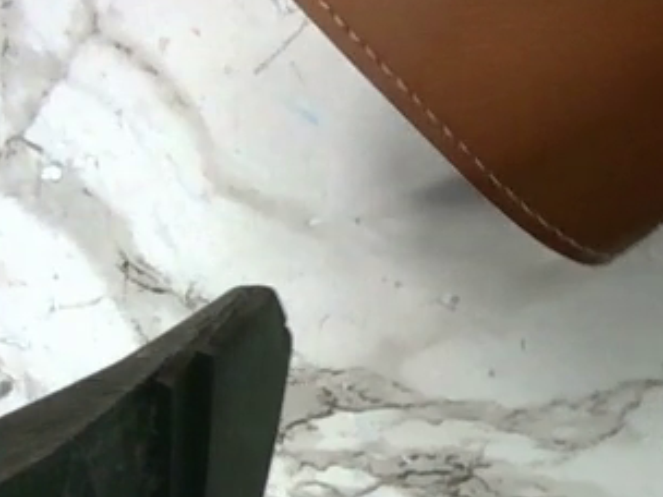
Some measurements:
Input: For this image, determine the depth of the point at column 11, row 88. (in centimetres) Reply in plain English.
Output: The point at column 11, row 88 sits 20.5 centimeters from the camera.
Input: Estimate how far from the lens the point at column 537, row 471 is. (in centimetres) Reply in plain English.
Output: The estimated depth of the point at column 537, row 471 from the camera is 18.6 centimeters.
Input: What depth would a depth sensor at the camera report for the point at column 476, row 94 (centimetres)? Reply in plain English.
Output: The camera depth at the point at column 476, row 94 is 12.1 centimeters.
Input: Say the depth of the point at column 166, row 214. (in centimetres) Reply in plain English.
Output: The z-distance from the camera to the point at column 166, row 214 is 20.2 centimeters.
Input: Give me the direct distance from the point at column 166, row 214 to the point at column 537, row 471. (in centimetres) Reply in plain English.
Output: The vector from the point at column 166, row 214 to the point at column 537, row 471 has a length of 9.1 centimeters.
